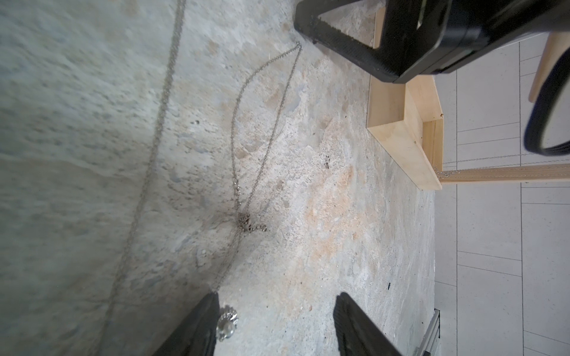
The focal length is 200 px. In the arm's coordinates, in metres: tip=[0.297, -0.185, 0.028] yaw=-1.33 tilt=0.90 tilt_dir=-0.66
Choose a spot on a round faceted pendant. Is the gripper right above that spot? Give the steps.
Round faceted pendant: pixel (226, 322)
Where the gripper would land: (246, 283)
Gap right in the image ≈ -0.013 m
Gap up in the image ≈ -0.014 m
Image right, in the arm's axes = (cos(yaw), sin(yaw)) = (cos(-1.33), sin(-1.33)) = (0.238, -0.971)
Image up, in the arm's axes = (-sin(yaw), cos(yaw)) = (0.971, 0.238)
Move = gap right · image right + gap up · image up = -0.013 · (0.238, -0.971) + (-0.014) · (0.971, 0.238) = (-0.017, 0.009) m
Goal = tip + move = (0.297, -0.185) + (-0.017, 0.009) = (0.280, -0.176) m
Distance to move = √((-0.017)² + 0.009²) = 0.019 m
Lined up (within 0.02 m)? 0.019 < 0.02, so yes
